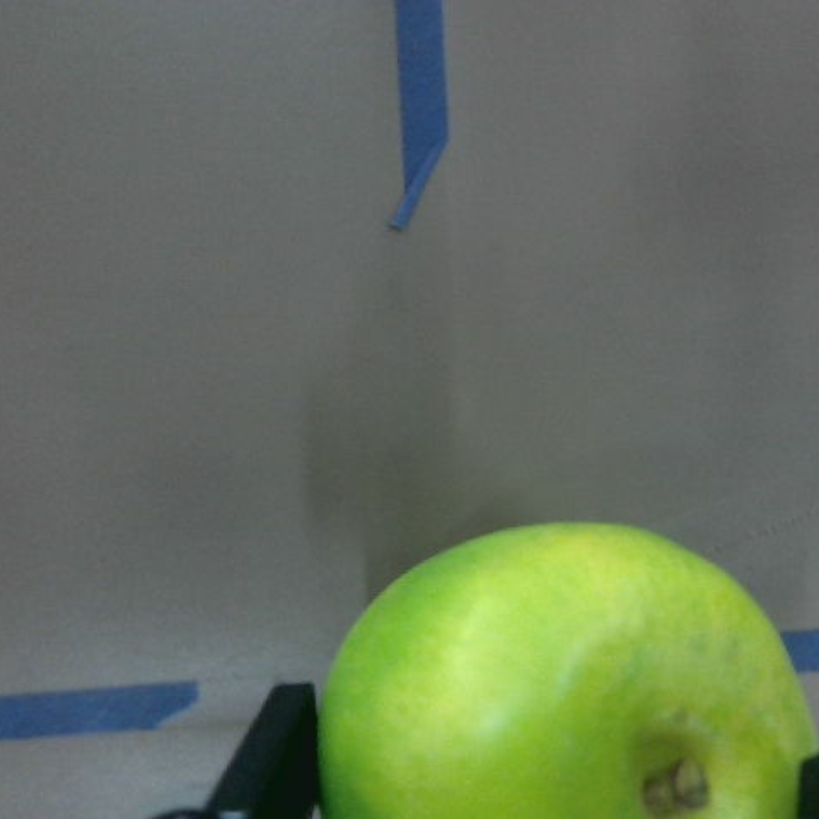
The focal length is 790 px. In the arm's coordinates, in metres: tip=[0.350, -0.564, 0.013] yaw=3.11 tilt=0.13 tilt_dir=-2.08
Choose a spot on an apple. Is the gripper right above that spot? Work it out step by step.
Apple: pixel (562, 683)
Going straight down, the gripper lands at: (555, 695)
Offset right in the image ≈ -0.003 m
Offset up in the image ≈ 0.015 m
Image right, in the arm's axes = (cos(yaw), sin(yaw)) = (cos(3.11), sin(3.11)) = (-1.000, 0.032)
Image up, in the arm's axes = (-sin(yaw), cos(yaw)) = (-0.032, -1.000)
Move = offset right · image right + offset up · image up = -0.003 · (-1.000, 0.032) + 0.015 · (-0.032, -1.000) = (0.003, -0.015) m
Goal = tip + move = (0.350, -0.564) + (0.003, -0.015) = (0.353, -0.579) m
Length of the move = √(0.003² + (-0.015)²) = 0.015 m
Lined up (within 0.02 m)? 0.015 < 0.02, so yes
